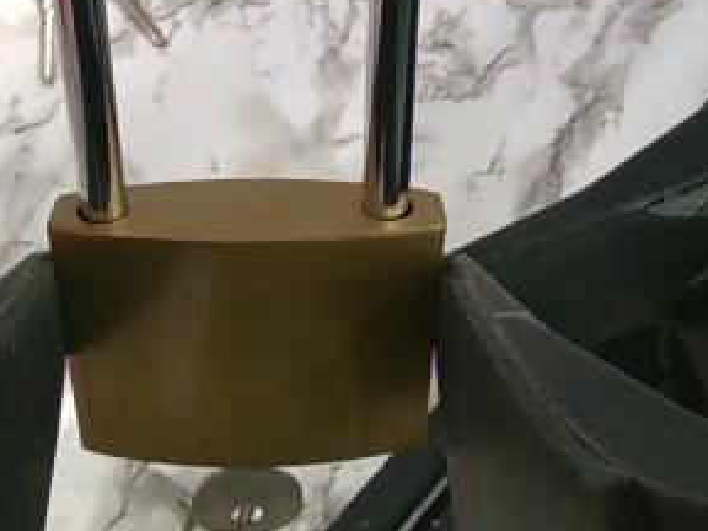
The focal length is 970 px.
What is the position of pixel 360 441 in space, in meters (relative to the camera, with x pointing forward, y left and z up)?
(0.150, -0.001, -0.026)

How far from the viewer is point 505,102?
0.452 metres

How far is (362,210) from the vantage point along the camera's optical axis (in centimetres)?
13.9

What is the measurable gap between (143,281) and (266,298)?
0.057 ft

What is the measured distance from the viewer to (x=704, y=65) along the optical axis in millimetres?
543

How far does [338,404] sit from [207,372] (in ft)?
0.065

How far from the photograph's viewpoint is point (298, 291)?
13.6cm

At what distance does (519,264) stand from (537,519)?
0.078m

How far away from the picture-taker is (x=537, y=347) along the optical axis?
0.346ft

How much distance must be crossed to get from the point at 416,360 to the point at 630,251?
0.046 m

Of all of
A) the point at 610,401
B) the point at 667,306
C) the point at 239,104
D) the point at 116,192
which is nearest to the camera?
the point at 610,401

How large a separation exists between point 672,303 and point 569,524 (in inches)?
4.87

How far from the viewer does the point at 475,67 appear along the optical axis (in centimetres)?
44.3

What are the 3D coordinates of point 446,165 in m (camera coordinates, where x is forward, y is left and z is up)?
(0.430, -0.041, 0.045)

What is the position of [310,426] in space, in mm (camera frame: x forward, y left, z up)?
(146, 7, -24)

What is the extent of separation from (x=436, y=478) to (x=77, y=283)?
1.011 feet

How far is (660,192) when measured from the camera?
0.511 ft

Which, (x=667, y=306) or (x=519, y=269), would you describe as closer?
(x=519, y=269)

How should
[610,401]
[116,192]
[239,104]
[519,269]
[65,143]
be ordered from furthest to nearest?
[239,104], [65,143], [519,269], [116,192], [610,401]

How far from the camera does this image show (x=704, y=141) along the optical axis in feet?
0.517

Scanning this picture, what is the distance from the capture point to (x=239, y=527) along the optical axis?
169 millimetres

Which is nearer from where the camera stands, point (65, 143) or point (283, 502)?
point (283, 502)
